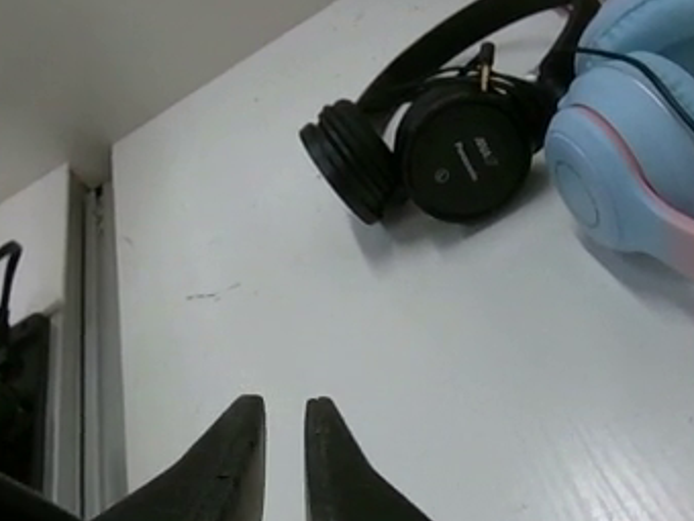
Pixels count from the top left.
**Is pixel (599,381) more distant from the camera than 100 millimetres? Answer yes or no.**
yes

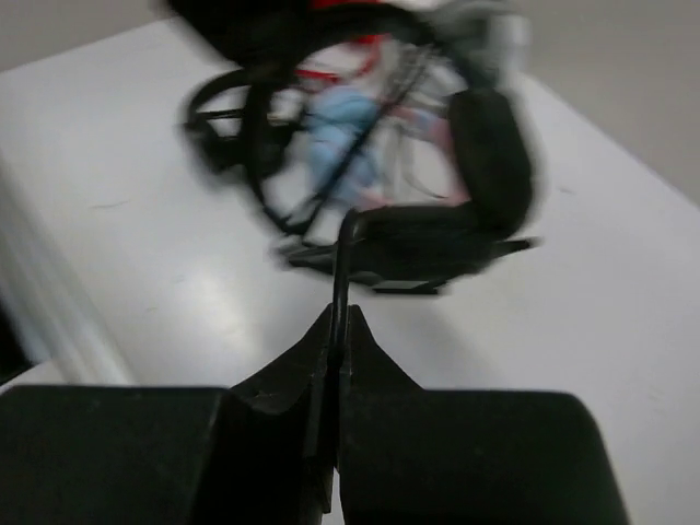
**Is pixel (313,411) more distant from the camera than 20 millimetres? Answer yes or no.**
yes

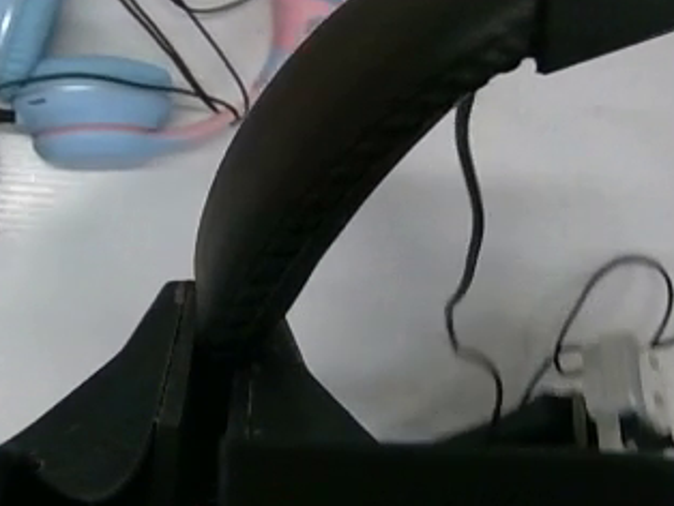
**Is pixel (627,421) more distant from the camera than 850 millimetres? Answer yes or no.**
no

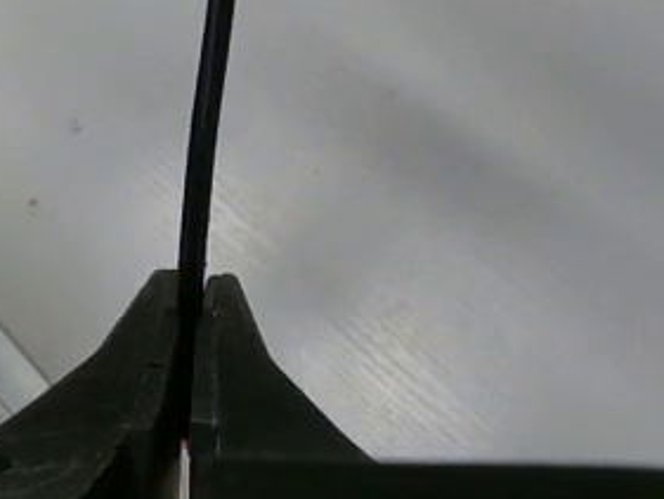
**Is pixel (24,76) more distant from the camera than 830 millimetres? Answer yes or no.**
no

